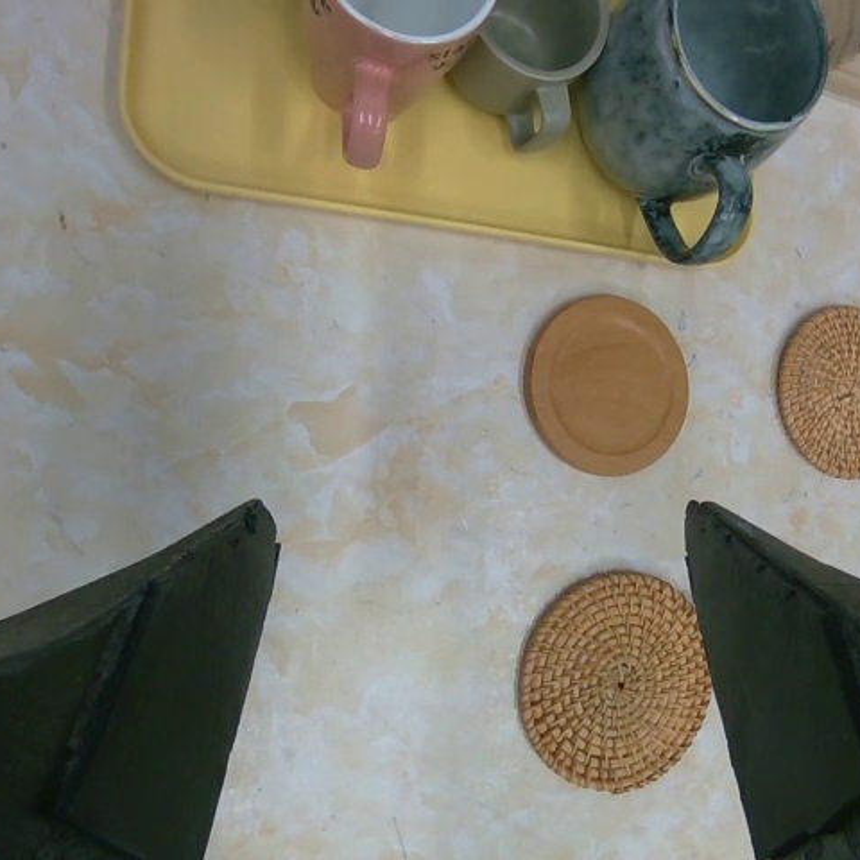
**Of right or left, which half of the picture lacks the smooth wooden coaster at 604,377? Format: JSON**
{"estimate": "left"}

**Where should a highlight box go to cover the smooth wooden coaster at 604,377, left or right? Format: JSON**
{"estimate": "right"}

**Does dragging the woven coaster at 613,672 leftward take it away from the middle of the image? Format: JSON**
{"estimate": "no"}

